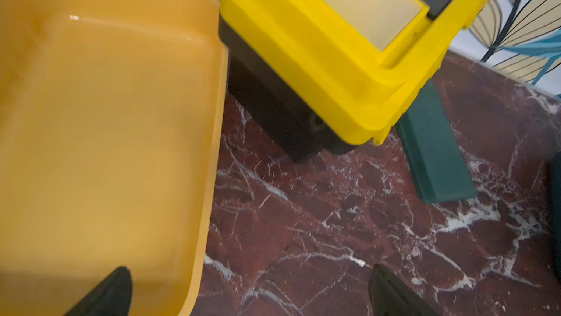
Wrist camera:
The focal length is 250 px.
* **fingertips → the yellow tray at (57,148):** 283 millimeters
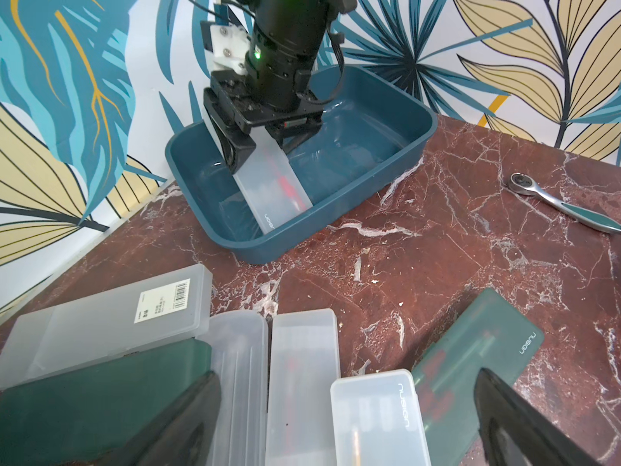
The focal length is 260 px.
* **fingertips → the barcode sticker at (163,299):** 270 millimeters
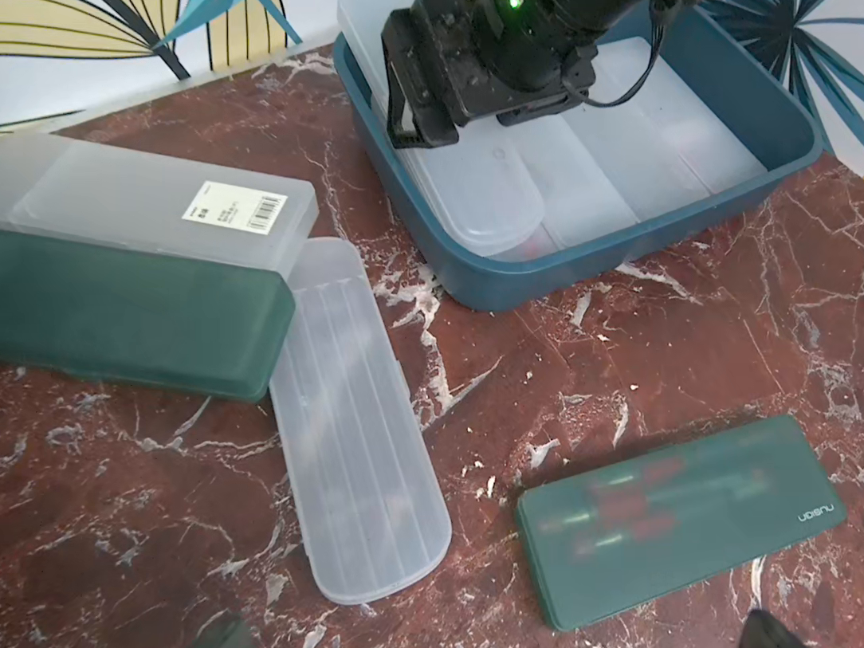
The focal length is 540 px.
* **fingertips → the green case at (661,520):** 241 millimeters
